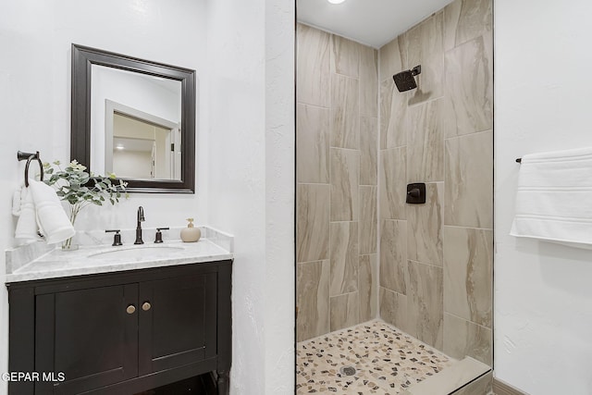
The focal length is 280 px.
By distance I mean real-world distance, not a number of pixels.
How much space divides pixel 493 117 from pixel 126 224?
2.24m

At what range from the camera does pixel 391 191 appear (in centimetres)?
232

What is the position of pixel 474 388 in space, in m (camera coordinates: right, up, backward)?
(0.96, -1.03, -1.50)

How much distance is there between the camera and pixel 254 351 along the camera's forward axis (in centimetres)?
115

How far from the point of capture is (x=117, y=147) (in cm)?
168

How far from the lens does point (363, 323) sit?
2.34 metres

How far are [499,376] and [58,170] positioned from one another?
264 cm

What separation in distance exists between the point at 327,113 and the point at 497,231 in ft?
4.47

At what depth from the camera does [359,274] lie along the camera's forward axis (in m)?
2.33

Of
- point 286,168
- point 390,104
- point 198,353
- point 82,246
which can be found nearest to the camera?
point 286,168

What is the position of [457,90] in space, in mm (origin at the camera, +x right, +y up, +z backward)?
(1059, 704, -1843)

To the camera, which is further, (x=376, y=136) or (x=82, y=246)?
(x=376, y=136)

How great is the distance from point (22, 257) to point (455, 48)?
2560mm

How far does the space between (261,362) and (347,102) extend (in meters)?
1.91

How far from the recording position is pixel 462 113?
1.81 m

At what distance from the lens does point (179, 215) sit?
1859 mm

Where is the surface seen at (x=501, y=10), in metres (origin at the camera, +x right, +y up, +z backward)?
(1.13, 1.03, -1.54)

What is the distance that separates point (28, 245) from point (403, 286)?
89.8 inches

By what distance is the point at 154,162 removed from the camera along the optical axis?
1776mm

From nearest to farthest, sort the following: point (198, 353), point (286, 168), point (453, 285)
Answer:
point (286, 168) < point (198, 353) < point (453, 285)

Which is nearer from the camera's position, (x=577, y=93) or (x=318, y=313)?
(x=577, y=93)

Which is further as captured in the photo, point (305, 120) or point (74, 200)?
point (305, 120)

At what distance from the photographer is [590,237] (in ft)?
3.79
